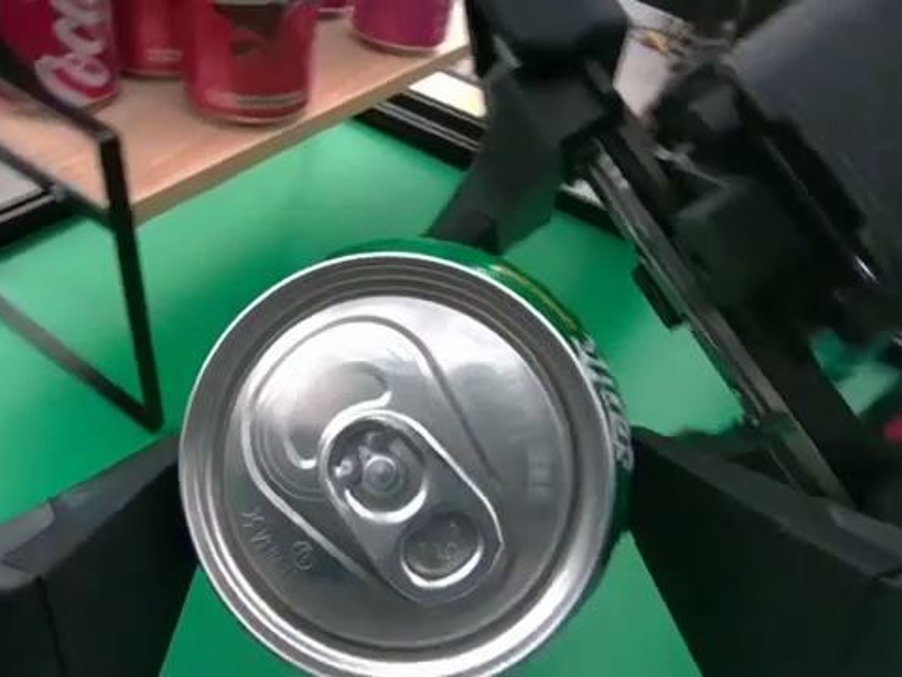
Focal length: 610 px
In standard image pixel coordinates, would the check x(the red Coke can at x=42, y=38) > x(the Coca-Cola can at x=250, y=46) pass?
no
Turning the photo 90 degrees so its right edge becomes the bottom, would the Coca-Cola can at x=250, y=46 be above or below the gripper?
above
